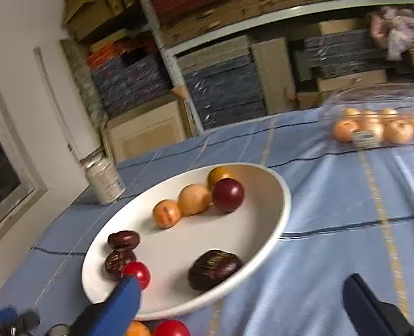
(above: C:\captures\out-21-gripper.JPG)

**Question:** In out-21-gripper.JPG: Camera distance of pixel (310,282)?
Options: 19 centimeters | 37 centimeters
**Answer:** 19 centimeters

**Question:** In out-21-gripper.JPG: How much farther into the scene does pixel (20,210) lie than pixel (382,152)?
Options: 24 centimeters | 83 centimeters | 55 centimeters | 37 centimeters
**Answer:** 83 centimeters

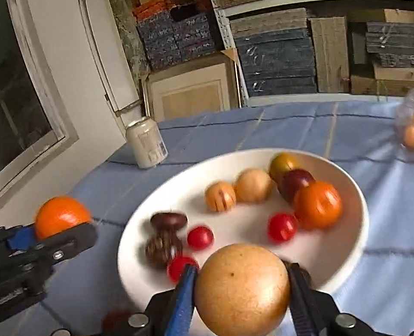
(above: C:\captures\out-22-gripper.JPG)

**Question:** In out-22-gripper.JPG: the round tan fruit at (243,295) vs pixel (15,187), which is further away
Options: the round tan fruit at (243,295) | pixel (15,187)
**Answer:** pixel (15,187)

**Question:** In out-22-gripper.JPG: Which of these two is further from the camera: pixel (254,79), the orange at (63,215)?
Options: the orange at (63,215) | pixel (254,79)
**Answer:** pixel (254,79)

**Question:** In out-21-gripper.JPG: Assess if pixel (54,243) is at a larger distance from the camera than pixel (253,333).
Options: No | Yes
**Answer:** Yes

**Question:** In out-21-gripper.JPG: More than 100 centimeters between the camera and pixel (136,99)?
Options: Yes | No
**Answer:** Yes

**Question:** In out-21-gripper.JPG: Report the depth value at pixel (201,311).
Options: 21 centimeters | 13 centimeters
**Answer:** 21 centimeters

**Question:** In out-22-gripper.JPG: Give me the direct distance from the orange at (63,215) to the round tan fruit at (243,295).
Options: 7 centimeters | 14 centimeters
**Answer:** 14 centimeters

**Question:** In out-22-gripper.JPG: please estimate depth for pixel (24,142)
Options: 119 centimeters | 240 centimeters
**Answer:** 119 centimeters

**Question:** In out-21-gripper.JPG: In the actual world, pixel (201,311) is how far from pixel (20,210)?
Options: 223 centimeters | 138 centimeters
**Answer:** 138 centimeters

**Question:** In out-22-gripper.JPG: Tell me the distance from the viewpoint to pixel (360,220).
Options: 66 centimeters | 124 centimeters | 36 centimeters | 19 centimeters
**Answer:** 19 centimeters

